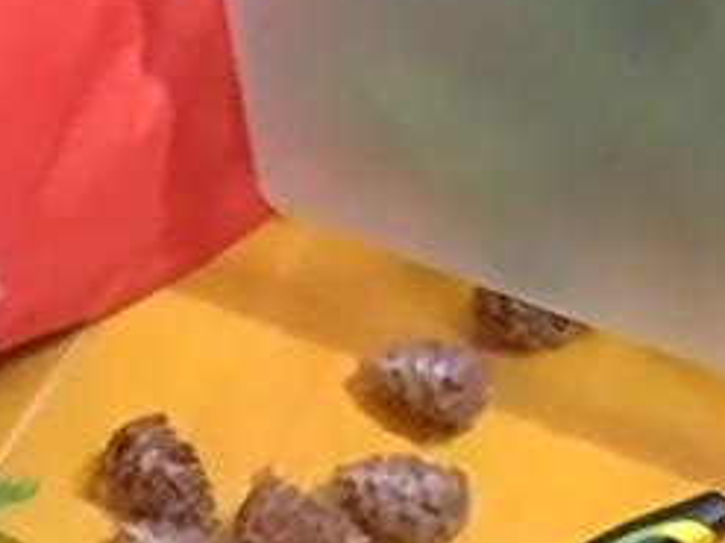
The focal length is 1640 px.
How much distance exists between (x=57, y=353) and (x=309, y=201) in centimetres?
9.1

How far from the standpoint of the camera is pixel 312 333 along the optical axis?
487 mm

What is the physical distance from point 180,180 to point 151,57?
37mm

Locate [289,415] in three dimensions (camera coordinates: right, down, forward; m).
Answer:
(-0.021, 0.041, 0.469)

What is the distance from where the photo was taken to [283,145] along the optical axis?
43.2 centimetres

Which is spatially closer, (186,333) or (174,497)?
(174,497)

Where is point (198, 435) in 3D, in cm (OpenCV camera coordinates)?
(-4.7, 4.7, 47.2)

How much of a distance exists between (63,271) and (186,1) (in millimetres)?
77

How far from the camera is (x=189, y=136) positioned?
0.452 metres

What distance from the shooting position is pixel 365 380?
45.4cm

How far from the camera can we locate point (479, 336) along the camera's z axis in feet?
1.509

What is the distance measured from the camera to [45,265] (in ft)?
1.380

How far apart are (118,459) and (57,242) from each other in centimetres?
6.1

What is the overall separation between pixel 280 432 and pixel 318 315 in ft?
0.126

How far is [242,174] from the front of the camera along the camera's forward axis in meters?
0.456

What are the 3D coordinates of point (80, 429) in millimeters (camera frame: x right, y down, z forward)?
(-80, 45, 471)

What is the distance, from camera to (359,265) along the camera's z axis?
1.554 feet

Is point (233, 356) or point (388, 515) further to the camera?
point (233, 356)

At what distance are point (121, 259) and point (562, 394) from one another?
0.410ft

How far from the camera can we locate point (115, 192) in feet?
1.397
